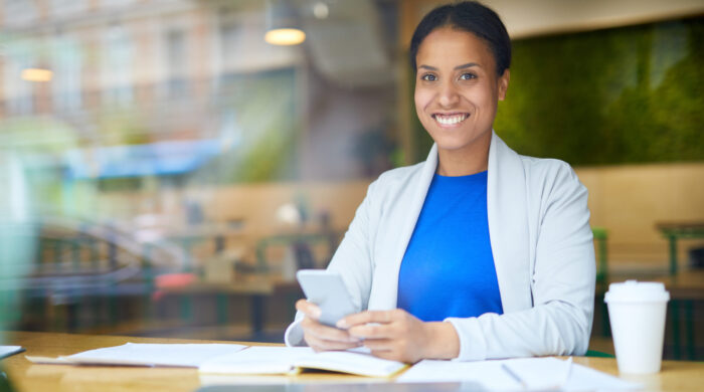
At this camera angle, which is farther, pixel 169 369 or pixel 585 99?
pixel 585 99

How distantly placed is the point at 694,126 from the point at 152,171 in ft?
21.4

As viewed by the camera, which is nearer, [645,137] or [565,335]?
[565,335]

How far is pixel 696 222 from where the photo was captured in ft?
20.1

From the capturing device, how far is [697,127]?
657cm

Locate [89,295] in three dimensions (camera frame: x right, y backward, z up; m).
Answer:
(-2.42, -5.95, -0.91)

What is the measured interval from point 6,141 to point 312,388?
387 inches

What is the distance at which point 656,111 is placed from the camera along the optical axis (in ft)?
22.1

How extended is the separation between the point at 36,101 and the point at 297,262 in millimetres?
6961

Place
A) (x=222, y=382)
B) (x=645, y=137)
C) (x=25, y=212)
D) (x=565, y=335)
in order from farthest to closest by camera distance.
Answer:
(x=25, y=212)
(x=645, y=137)
(x=565, y=335)
(x=222, y=382)

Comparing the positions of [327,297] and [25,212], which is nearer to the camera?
[327,297]

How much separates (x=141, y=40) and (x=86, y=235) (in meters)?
2.91

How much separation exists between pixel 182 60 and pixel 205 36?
465 mm

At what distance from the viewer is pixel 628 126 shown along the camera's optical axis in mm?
6848

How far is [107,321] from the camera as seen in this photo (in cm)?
599

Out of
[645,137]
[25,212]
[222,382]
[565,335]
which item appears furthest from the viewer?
[25,212]

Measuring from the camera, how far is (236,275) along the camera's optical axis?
3.63 m

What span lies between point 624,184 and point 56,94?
7.33 meters

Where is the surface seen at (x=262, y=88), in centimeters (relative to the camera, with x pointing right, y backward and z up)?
(-118, -857, 142)

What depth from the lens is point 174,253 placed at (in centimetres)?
802

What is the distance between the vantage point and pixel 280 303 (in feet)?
19.1

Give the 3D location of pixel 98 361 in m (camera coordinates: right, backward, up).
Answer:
(-0.40, -1.01, -0.26)

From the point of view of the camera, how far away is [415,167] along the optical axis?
149 centimetres
